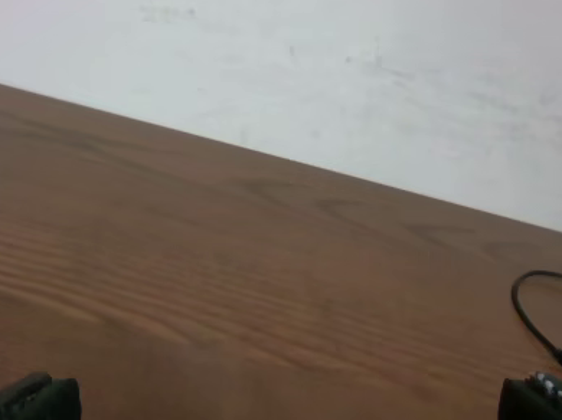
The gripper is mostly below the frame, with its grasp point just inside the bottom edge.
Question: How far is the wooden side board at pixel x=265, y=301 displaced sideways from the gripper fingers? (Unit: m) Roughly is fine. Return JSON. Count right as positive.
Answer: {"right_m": -0.02}

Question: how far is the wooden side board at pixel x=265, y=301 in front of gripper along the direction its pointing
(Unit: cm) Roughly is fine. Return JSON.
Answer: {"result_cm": 24}

